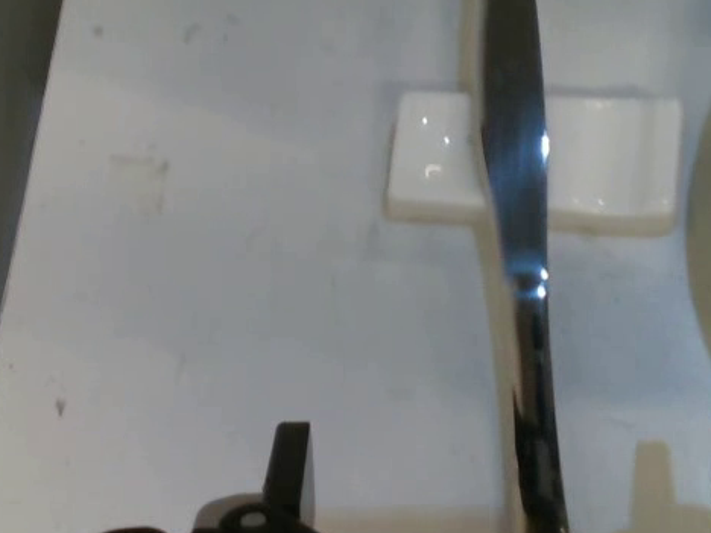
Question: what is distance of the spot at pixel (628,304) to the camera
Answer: 24.3 cm

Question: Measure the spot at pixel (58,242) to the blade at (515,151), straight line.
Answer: 14.1 cm

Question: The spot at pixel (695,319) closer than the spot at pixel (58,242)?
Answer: yep

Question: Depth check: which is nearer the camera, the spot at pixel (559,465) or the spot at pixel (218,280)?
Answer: the spot at pixel (559,465)

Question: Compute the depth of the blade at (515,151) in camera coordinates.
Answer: 24.0 cm

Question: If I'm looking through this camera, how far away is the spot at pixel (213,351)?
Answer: 26.6 cm

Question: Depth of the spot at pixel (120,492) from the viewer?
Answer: 26.4 cm

